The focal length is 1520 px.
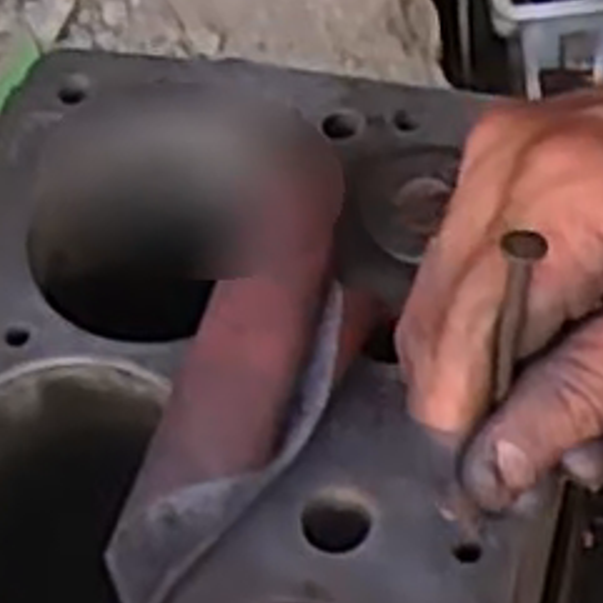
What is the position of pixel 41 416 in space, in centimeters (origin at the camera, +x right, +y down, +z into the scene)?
(-7.3, 3.2, 42.7)

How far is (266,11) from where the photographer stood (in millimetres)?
1156

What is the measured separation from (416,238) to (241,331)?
0.070 metres

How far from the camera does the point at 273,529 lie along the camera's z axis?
37.3 centimetres

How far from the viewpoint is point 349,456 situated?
382mm

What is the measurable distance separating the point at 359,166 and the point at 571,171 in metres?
0.128

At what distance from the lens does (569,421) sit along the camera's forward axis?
325 millimetres

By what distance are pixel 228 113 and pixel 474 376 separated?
165mm

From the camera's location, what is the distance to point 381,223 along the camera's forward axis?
16.60 inches

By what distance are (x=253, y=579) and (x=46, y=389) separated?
9.0 cm

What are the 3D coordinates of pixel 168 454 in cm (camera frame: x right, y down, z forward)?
(-3.2, 3.6, 36.1)

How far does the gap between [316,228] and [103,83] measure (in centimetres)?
10.8

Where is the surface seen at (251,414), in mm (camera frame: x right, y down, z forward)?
(-12, 27, 364)

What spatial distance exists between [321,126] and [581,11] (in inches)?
49.60

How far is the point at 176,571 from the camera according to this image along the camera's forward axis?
0.365 meters

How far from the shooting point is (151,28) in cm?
116.9

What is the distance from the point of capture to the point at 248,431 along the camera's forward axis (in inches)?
14.27

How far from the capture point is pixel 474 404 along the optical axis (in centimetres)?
32.0
